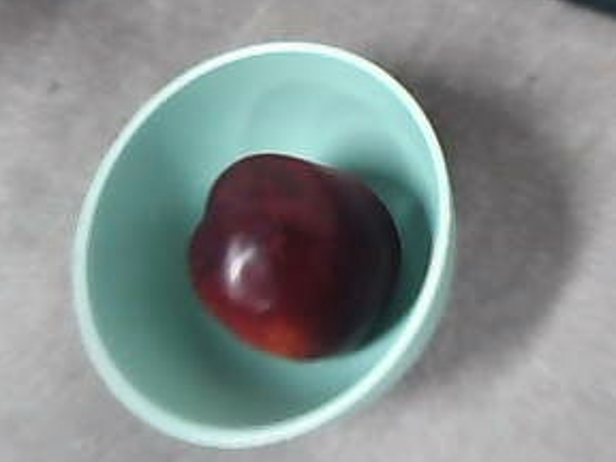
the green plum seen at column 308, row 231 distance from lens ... Not in frame.
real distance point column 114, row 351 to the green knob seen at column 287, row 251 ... No green knob in this image.
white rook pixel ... White rook not visible.
depth margin point column 52, row 86 over the plum seen at column 291, row 251 ... 0.139 meters.
bowl in frame ... Yes.
